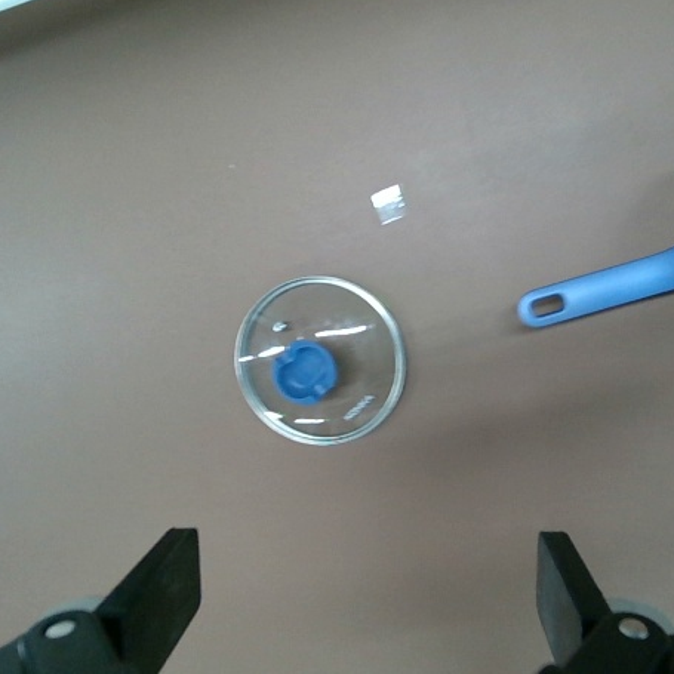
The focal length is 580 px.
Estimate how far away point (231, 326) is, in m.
0.58
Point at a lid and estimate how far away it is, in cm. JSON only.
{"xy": [320, 360], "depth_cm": 53.2}
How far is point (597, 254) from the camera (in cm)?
52.6
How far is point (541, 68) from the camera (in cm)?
51.0
